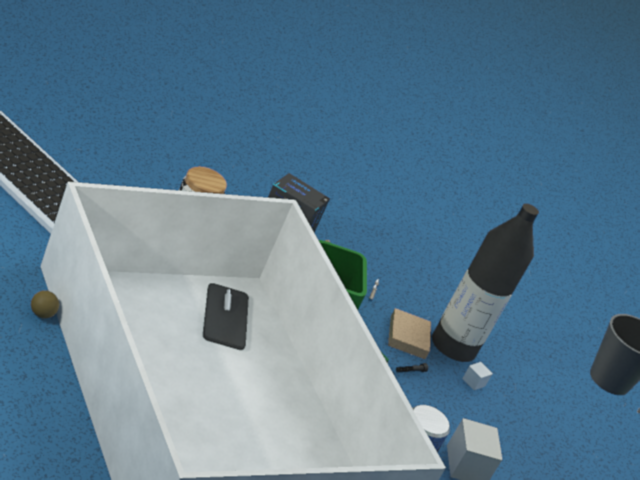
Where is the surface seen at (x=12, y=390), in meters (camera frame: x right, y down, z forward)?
(-0.437, 0.214, 1.917)

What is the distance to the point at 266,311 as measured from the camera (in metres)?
2.28

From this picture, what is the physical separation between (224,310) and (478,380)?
17.95 inches

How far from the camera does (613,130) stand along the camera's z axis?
3433mm

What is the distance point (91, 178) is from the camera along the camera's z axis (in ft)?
7.90

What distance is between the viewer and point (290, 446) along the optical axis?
2.03 m

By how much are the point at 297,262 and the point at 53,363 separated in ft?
1.49

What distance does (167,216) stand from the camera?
7.146 feet

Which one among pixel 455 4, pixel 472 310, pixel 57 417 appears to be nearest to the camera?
pixel 57 417

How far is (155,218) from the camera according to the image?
217.1cm

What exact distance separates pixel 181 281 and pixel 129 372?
1.497ft

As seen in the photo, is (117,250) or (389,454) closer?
(389,454)

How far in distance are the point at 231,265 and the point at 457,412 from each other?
45.6 cm

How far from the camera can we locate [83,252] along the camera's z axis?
2.00 meters

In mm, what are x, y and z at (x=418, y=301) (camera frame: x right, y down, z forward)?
(181, 113, 2480)

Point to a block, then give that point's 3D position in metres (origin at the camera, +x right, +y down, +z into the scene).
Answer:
[477, 376], at (0.270, 0.234, 2.315)

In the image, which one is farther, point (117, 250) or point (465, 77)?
point (465, 77)

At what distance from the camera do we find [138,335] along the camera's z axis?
6.917 feet
